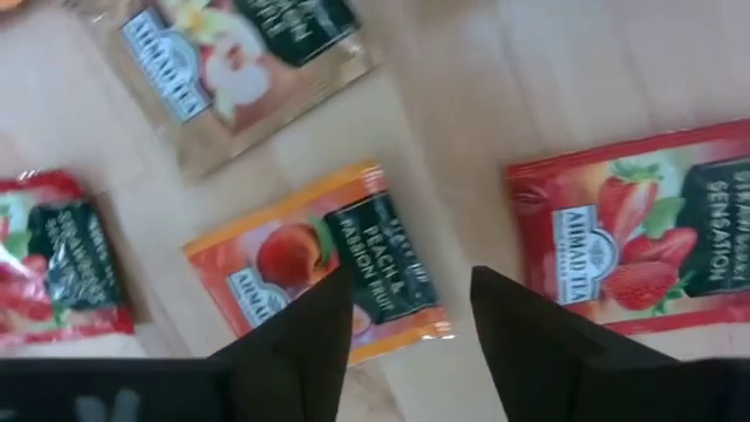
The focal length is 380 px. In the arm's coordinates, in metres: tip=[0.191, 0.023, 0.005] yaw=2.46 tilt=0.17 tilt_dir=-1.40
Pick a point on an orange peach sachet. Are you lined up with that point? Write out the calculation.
Orange peach sachet: pixel (377, 260)
Spot straight below the gripper: (415, 257)
Error right in the picture ~ -0.012 m
Error up in the picture ~ -0.001 m
Picture right, in the arm's axes = (cos(yaw), sin(yaw)) = (cos(2.46), sin(2.46)) = (-0.777, 0.630)
Picture up, in the arm's axes = (-sin(yaw), cos(yaw)) = (-0.630, -0.777)
Move = error right * picture right + error up * picture up = -0.012 * (-0.777, 0.630) + (-0.001) * (-0.630, -0.777) = (0.010, -0.007) m
Target = tip + move = (0.191, 0.023) + (0.010, -0.007) = (0.201, 0.016) m
Distance to move = sqrt(0.010**2 + (-0.007)**2) = 0.012 m
Lined up (within 0.02 m)? 0.012 < 0.02, so yes
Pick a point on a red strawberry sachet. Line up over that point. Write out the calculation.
Red strawberry sachet: pixel (634, 253)
Spot straight below the gripper: (415, 257)
Error right in the picture ~ 0.067 m
Error up in the picture ~ 0.005 m
Picture right, in the arm's axes = (cos(yaw), sin(yaw)) = (cos(2.46), sin(2.46)) = (-0.777, 0.630)
Picture up, in the arm's axes = (-sin(yaw), cos(yaw)) = (-0.630, -0.777)
Move = error right * picture right + error up * picture up = 0.067 * (-0.777, 0.630) + 0.005 * (-0.630, -0.777) = (-0.055, 0.038) m
Target = tip + move = (0.191, 0.023) + (-0.055, 0.038) = (0.136, 0.061) m
Distance to move = sqrt((-0.055)**2 + 0.038**2) = 0.067 m
Lined up before the move (within 0.02 m)? 0.067 >= 0.02, so no
